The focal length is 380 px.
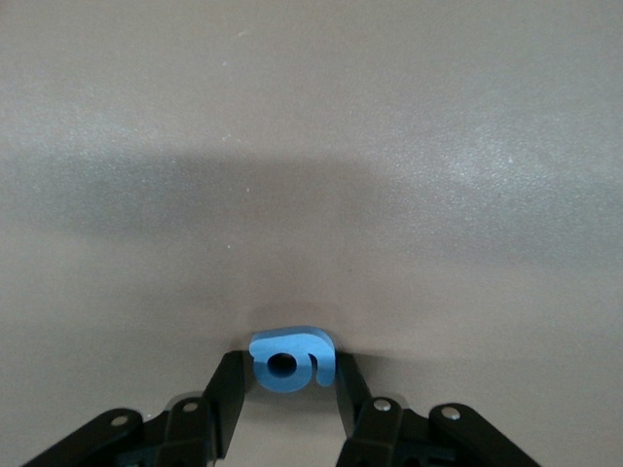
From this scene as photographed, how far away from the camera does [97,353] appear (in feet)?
0.516

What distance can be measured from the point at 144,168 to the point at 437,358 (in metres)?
0.138

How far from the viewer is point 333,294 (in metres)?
0.149

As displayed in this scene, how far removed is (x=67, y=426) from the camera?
0.163 metres

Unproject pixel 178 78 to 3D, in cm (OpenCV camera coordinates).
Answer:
(-5.1, -5.9, 14.0)

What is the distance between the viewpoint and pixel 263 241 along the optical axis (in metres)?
0.147

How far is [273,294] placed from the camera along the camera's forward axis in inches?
5.89

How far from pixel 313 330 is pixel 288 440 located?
0.052 m

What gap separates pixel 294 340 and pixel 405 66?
109mm

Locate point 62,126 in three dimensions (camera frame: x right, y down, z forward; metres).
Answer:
(-0.098, -0.042, 0.145)

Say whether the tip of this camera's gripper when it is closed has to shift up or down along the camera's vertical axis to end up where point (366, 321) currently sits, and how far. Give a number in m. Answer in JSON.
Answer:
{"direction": "up", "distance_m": 0.025}

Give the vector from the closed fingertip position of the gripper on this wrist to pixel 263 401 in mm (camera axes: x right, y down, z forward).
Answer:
(-10, 10, -8)

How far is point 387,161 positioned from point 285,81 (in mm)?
48

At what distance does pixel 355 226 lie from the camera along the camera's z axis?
5.69 inches

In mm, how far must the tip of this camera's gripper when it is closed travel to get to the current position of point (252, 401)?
19

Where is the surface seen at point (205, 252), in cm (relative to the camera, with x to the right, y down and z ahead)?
(-4.3, 0.7, 14.9)

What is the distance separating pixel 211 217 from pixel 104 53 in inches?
2.88

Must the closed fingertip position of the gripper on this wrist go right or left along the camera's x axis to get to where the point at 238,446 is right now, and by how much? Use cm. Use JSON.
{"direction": "left", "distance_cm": 2.2}

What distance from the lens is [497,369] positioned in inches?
5.88

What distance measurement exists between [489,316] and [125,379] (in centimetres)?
15.2

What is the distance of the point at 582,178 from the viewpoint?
0.138 metres

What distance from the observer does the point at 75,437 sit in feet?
0.330
